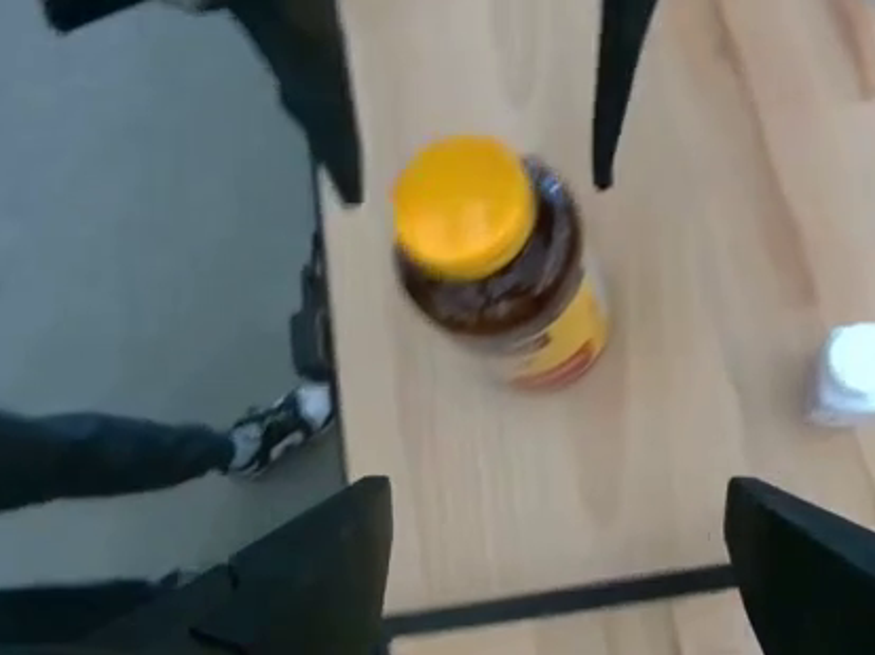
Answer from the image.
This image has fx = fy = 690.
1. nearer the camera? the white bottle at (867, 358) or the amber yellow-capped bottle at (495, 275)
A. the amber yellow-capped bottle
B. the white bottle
A
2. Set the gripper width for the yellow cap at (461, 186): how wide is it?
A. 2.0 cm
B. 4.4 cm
B
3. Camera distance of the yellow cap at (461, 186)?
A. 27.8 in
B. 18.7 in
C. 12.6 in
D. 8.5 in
D
